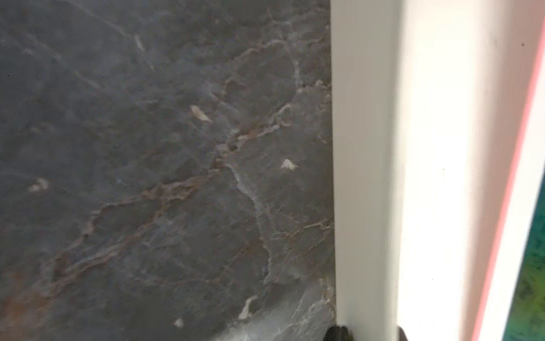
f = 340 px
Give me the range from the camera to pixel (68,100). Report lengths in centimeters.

Pixel (68,100) sits about 10 cm away.

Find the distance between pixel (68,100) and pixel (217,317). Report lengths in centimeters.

Best guess: 7 cm.

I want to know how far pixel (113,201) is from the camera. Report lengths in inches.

Somewhere near 4 in.

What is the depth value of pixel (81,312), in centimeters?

Depth: 10 cm.

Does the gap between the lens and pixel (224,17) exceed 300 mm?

No

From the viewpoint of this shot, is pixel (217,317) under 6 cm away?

No

